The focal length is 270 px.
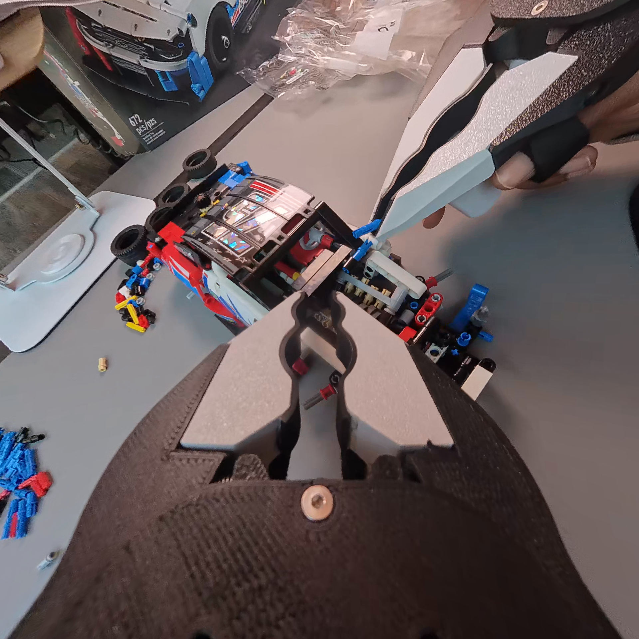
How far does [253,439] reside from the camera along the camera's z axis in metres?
0.065

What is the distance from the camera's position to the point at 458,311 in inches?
7.12

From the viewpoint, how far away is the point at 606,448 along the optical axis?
0.427 feet

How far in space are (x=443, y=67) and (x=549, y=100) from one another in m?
0.070

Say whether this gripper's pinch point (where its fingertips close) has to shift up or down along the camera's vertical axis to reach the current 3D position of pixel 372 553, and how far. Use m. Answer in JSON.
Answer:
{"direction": "down", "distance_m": 0.053}

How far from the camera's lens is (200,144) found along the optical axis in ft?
1.299

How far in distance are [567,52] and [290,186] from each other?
139 mm

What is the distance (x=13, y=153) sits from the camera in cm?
116.2

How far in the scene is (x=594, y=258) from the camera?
17.3 cm

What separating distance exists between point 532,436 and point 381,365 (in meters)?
0.115

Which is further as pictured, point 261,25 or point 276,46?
point 276,46

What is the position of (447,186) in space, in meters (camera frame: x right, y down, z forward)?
(0.064, -0.066, 0.133)

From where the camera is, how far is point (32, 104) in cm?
108.3

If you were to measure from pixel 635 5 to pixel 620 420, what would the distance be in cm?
17.2

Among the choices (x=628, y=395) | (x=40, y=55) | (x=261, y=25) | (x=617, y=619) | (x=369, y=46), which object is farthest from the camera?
(x=261, y=25)

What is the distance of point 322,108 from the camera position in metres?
0.349

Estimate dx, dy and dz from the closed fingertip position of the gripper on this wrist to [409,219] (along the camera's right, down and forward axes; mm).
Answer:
(50, -41, -5)

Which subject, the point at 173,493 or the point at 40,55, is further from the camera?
the point at 40,55

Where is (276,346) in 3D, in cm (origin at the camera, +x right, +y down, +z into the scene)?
(-1.5, 0.9, 9.5)

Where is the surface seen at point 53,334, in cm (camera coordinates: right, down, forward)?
(-28.2, 1.6, 28.4)

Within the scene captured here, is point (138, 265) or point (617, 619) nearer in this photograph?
point (617, 619)

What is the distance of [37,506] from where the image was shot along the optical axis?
0.197 metres

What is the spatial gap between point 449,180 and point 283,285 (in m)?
0.102

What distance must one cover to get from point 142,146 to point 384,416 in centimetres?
55.2

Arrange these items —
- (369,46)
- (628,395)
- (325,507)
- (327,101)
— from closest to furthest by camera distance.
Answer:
1. (325,507)
2. (628,395)
3. (369,46)
4. (327,101)

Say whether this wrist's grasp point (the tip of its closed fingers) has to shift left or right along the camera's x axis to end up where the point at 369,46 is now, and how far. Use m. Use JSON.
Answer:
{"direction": "right", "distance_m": 0.056}

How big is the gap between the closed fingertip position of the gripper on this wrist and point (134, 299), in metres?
0.220
